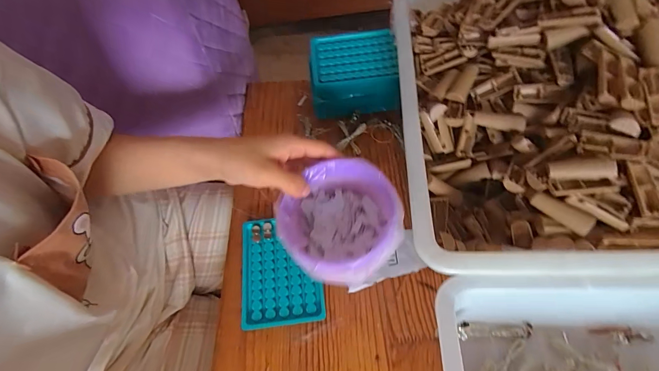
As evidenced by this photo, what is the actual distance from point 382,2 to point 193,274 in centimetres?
151.5

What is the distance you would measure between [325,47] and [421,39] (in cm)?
14.1

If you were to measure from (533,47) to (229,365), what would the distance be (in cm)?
47.0

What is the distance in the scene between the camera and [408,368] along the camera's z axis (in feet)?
1.197

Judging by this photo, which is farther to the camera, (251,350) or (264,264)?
(264,264)

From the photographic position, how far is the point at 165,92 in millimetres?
446

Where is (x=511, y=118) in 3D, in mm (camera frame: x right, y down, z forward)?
(186, -69, 349)

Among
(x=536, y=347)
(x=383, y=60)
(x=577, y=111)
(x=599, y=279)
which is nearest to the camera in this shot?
(x=599, y=279)

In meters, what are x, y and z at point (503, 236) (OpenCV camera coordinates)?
(0.177, 0.052, 0.347)

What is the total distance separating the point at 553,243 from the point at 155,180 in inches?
15.72

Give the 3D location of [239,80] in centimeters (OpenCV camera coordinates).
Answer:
(-14.6, -17.0, 55.1)

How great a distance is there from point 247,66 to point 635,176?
540 millimetres

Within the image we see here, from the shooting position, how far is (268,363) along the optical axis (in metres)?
0.374

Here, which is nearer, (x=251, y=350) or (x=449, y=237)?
(x=449, y=237)

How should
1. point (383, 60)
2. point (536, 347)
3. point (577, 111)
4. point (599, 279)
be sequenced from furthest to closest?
point (383, 60) → point (536, 347) → point (577, 111) → point (599, 279)

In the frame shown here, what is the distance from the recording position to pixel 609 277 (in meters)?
0.280

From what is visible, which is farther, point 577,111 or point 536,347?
point 536,347

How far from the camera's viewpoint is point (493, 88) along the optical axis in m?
0.374

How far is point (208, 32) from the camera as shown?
1.416 feet

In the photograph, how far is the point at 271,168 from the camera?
31.2 cm

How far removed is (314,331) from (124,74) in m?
0.387

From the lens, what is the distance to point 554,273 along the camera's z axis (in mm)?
287

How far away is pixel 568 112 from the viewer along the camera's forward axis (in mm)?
324
